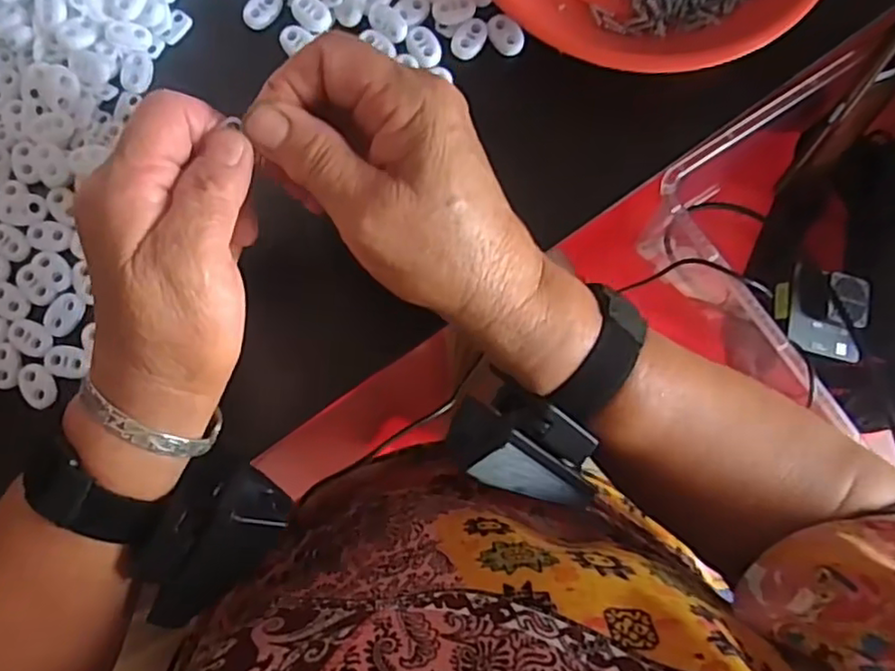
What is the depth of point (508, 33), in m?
0.334
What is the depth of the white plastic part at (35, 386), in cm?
31.4
